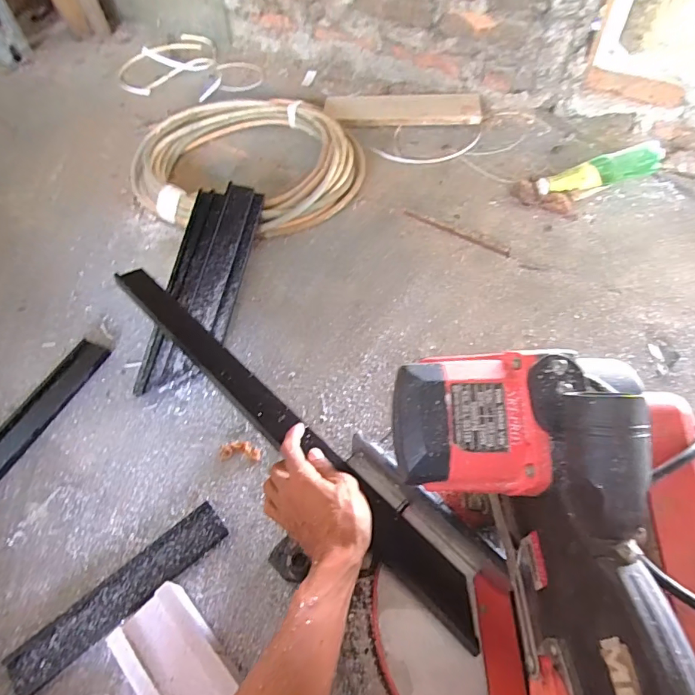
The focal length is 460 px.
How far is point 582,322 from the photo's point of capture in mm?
702

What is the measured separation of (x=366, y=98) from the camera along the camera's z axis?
1.045 m

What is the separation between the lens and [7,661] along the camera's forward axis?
47.5 cm

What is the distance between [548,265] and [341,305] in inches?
13.82

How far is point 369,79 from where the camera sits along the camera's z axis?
110.6 centimetres

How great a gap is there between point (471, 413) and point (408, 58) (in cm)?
101.8

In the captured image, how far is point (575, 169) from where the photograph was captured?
0.815 m

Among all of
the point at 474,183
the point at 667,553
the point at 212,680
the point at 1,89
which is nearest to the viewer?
the point at 667,553

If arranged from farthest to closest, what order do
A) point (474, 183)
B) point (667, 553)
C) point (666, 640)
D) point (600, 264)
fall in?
point (474, 183), point (600, 264), point (667, 553), point (666, 640)

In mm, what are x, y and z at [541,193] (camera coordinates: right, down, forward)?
(355, -282, 836)

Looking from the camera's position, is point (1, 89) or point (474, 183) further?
point (1, 89)

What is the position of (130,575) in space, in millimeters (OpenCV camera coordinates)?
(-244, 256, 513)

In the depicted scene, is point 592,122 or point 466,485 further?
point 592,122

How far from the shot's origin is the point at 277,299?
0.754m

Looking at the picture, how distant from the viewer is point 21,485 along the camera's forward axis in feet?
1.928

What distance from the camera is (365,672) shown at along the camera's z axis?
42.7cm

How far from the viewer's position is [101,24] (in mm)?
1252

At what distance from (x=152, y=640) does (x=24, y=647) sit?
144mm

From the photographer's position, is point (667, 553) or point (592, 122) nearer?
point (667, 553)

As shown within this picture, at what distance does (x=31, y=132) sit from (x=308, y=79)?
63.6 cm

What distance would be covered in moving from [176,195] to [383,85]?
1.960 ft

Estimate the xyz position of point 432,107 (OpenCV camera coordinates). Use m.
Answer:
(0.190, -0.535, 1.022)

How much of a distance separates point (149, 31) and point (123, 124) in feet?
1.323
